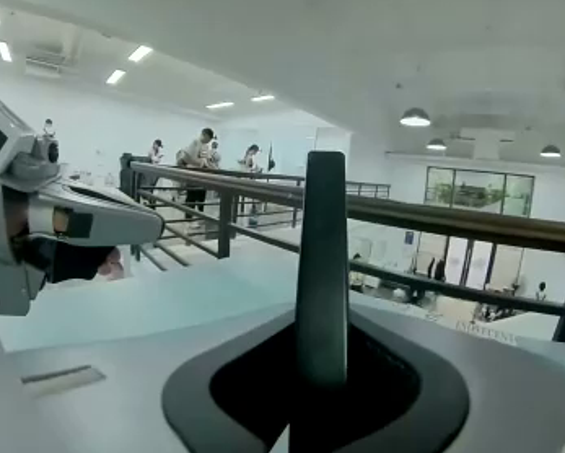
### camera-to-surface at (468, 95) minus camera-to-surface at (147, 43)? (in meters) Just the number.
1.67

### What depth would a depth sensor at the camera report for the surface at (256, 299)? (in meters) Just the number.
0.62

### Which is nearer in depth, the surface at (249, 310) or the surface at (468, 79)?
surface at (249, 310)

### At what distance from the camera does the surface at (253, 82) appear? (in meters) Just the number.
2.93

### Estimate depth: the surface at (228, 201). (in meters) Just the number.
1.22

